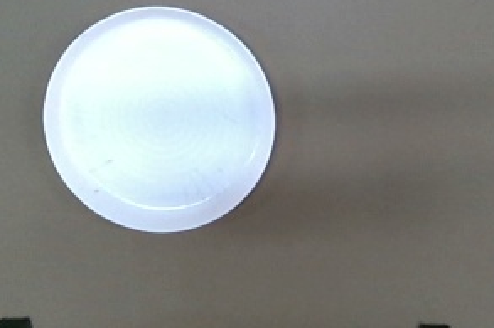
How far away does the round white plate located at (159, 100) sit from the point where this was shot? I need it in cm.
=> ~53.2 cm
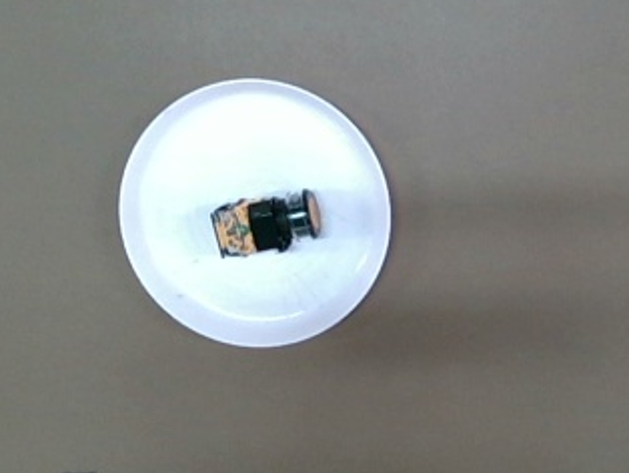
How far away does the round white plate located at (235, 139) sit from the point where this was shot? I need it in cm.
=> ~52.8 cm
